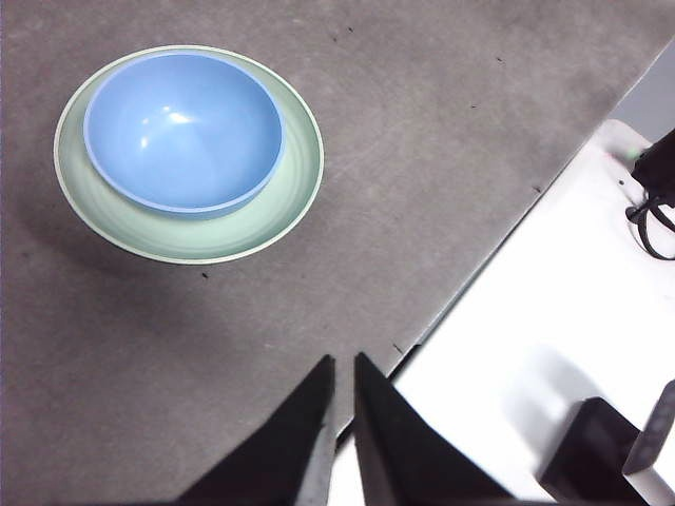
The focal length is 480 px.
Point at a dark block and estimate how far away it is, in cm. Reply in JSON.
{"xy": [591, 459], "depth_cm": 37.3}
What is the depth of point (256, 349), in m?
0.351
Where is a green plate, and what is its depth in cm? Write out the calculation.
Position in the image: (286, 201)
Edge pixels: (54, 155), (323, 155)
Apparent size = 323 - 54 = 269 px
Physical size ~ 19.8 cm
Depth = focal length * physical size / apparent size = 480 * 19.8 / 269 = 35.3 cm
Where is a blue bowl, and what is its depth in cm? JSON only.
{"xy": [181, 131], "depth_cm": 40.9}
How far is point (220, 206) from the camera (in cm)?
34.7
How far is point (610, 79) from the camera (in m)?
0.554
